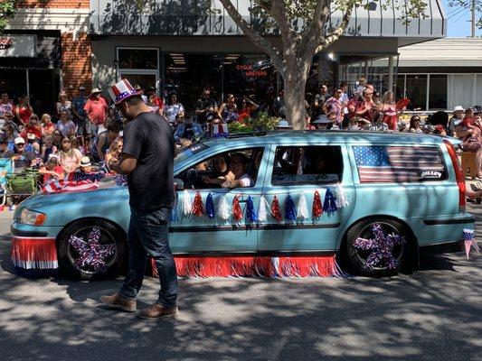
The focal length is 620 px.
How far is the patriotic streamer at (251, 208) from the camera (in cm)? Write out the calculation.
Edges: (249, 195), (253, 223)
Real span ≈ 27.7 cm
Apparent span = √((253 − 249)² + (223 − 195)²) = 28 px
Distance = focal length × real span ÷ apparent span = 620 × 27.7 ÷ 28 = 613.4 cm
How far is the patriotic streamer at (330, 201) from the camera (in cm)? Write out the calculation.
Edges: (327, 188), (331, 213)
Real span ≈ 26.2 cm
Apparent span = √((331 − 327)² + (213 − 188)²) = 25 px
Distance = focal length × real span ÷ apparent span = 620 × 26.2 ÷ 25 = 649.8 cm
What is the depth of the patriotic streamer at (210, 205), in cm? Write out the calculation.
Edges: (208, 193), (211, 218)
Real span ≈ 25.6 cm
Apparent span = √((211 − 208)² + (218 − 193)²) = 25 px
Distance = focal length × real span ÷ apparent span = 620 × 25.6 ÷ 25 = 634.9 cm
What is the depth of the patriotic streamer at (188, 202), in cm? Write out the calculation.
Edges: (187, 190), (187, 215)
Real span ≈ 24.6 cm
Apparent span = 215 − 190 = 25 px
Distance = focal length × real span ÷ apparent span = 620 × 24.6 ÷ 25 = 610.1 cm
